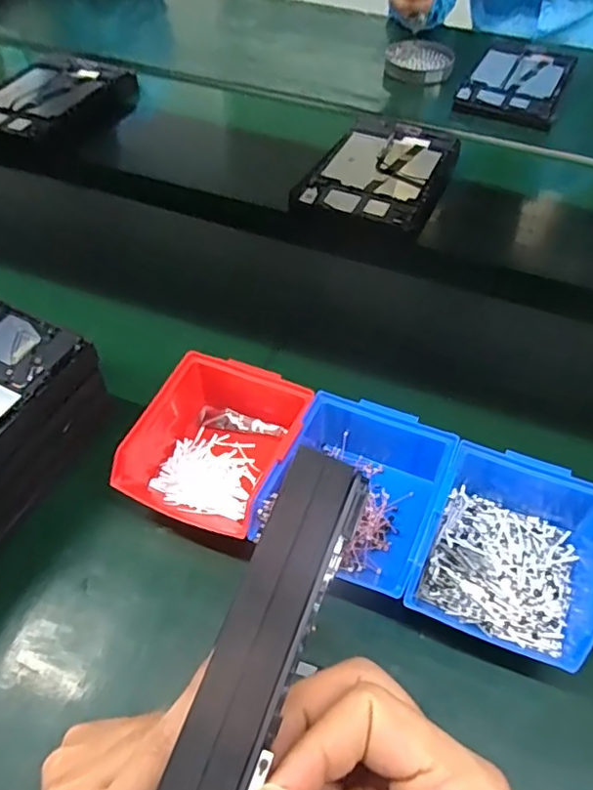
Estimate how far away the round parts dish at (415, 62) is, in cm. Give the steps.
Endpoints: (385, 56), (453, 67)
Physical size: about 11.9 cm
Size in the image = sqrt((453 - 385)^2 + (67 - 56)^2) = 69 px
Focal length: about 580 px
Depth = focal length * physical size / size in the image = 580 * 11.9 / 69 = 100.0 cm
